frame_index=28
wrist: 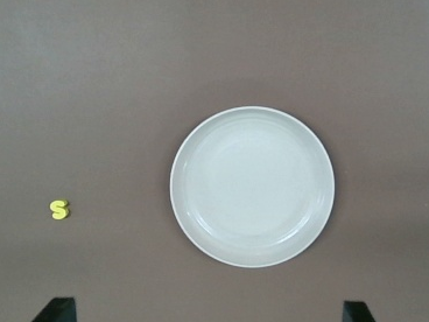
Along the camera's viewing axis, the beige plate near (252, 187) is 56.1 centimeters out.
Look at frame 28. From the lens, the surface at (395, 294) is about 56.4 centimeters away.
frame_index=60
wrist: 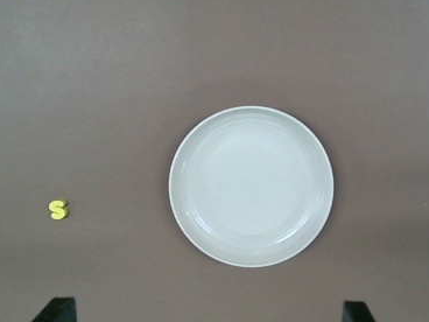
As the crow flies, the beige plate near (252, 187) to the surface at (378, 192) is 15.6 centimeters.
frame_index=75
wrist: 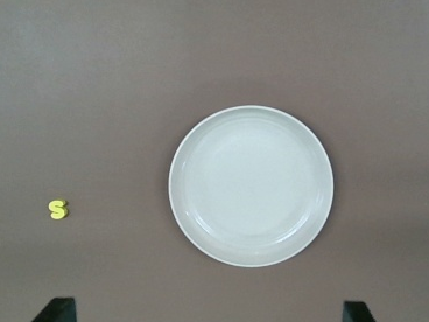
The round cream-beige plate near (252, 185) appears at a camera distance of 56.0 centimeters.
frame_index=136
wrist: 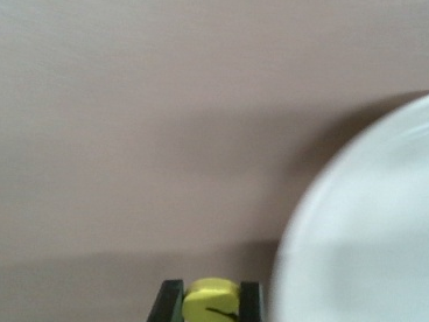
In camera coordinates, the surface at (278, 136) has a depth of 20.8 centimeters.
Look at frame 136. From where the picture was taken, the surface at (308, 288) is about 21.4 centimeters away.
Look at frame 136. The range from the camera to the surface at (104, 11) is 19.7 centimeters.
